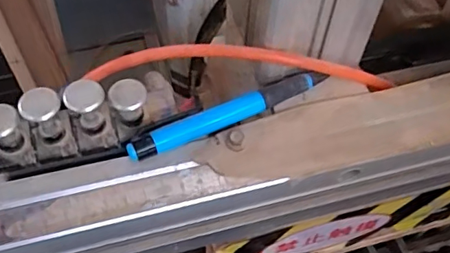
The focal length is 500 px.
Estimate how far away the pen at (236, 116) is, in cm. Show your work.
Edge pixels: (127, 154), (324, 75)
Real span parallel to the image plane ≈ 11.6 cm
Apparent span = √((324 − 127)² + (154 − 75)²) = 212 px
Distance from the camera = focal length × real span / apparent span = 500 × 11.6 / 212 = 27.4 cm
